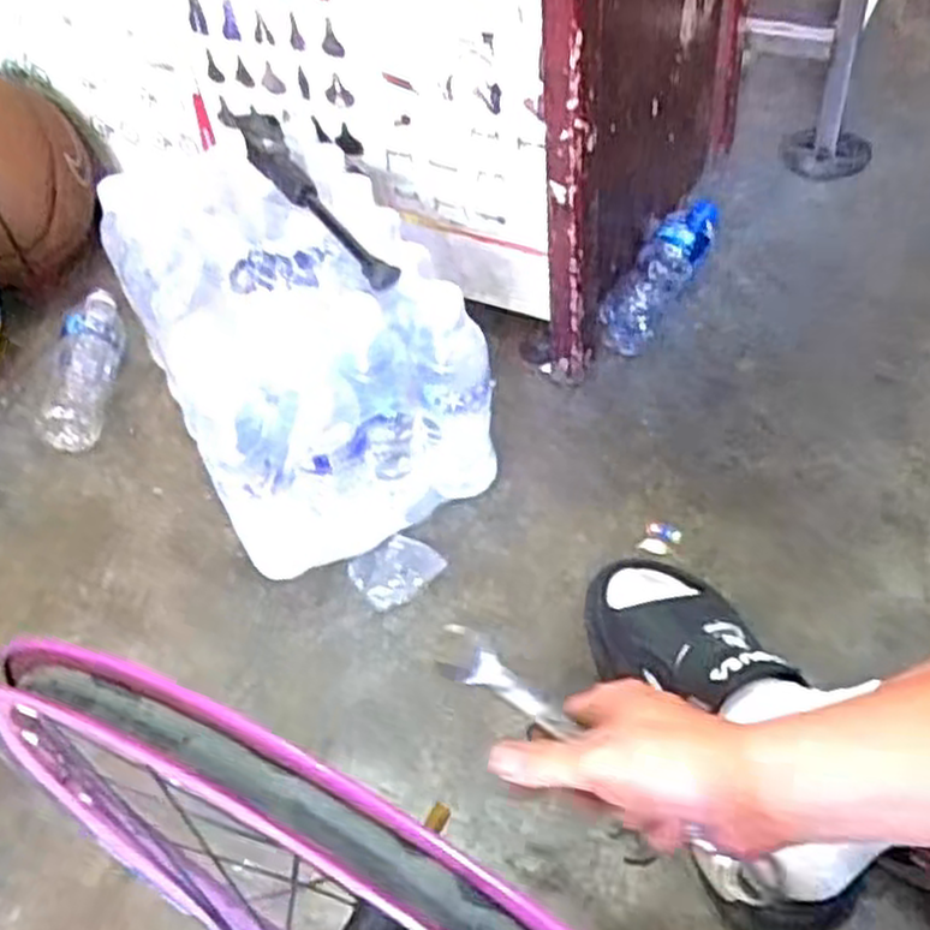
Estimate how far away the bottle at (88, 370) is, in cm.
101.2
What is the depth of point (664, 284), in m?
1.014
